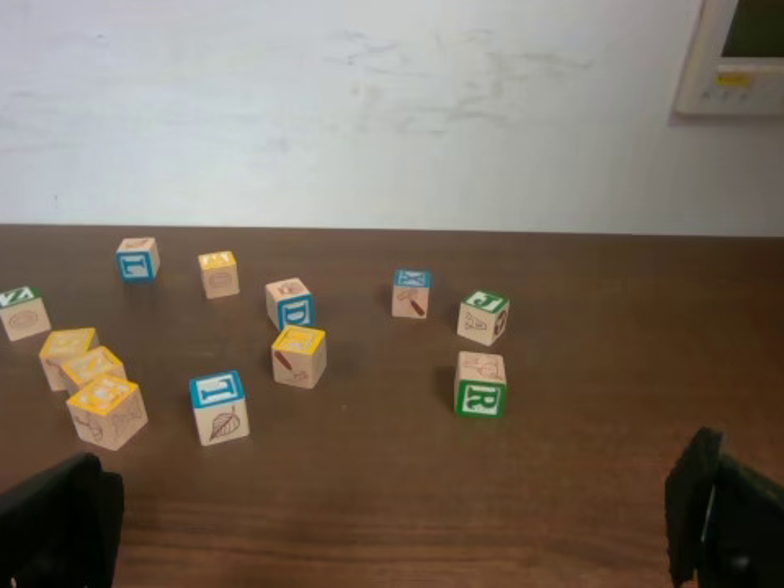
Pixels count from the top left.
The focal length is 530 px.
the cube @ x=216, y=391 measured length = 4.1 cm
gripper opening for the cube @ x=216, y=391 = 2.8 cm
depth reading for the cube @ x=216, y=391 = 32.4 cm
